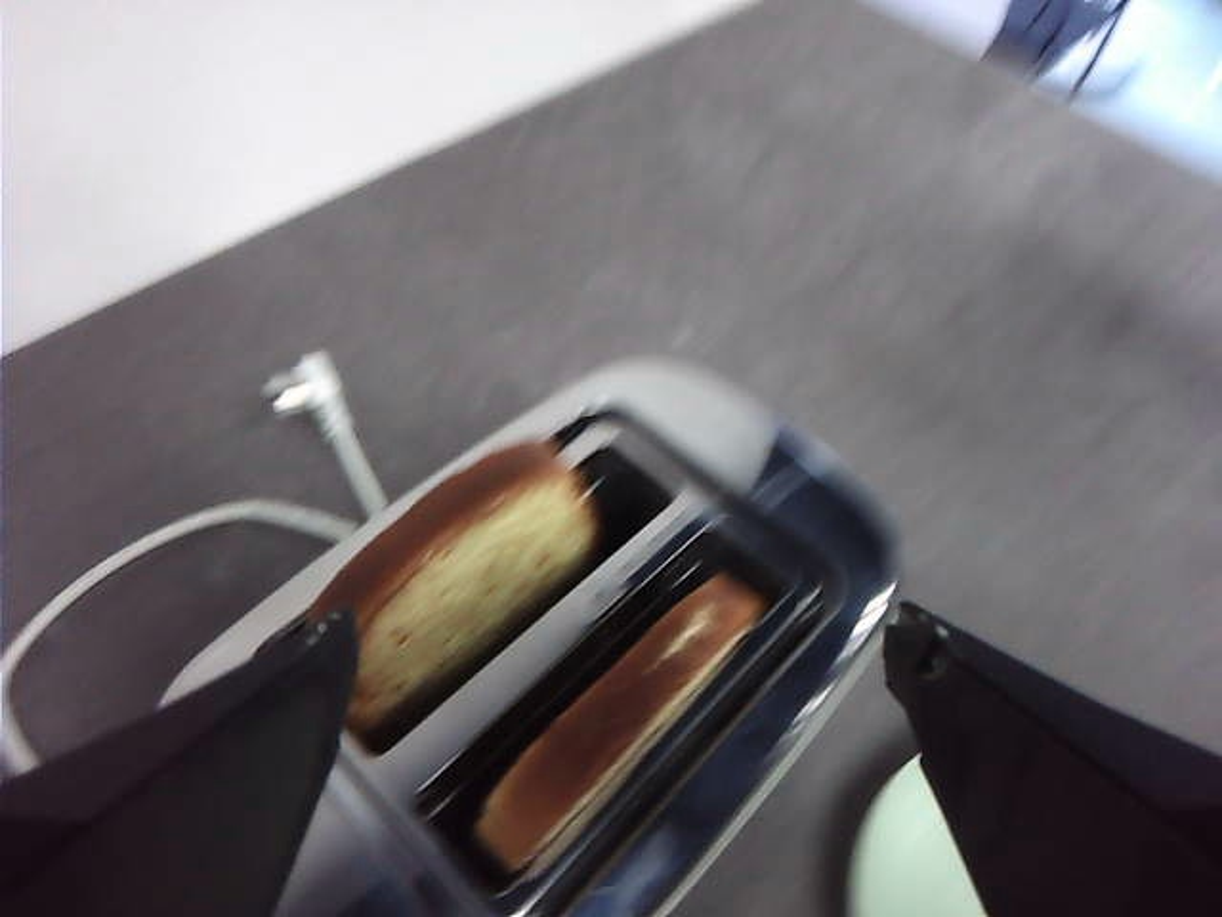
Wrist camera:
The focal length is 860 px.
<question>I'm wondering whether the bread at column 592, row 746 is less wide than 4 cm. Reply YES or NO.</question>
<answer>YES</answer>
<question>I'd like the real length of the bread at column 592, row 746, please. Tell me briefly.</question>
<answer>About 11.6 cm, I think.</answer>
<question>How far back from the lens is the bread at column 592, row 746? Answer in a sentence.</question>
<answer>I'd estimate 25.3 cm.</answer>
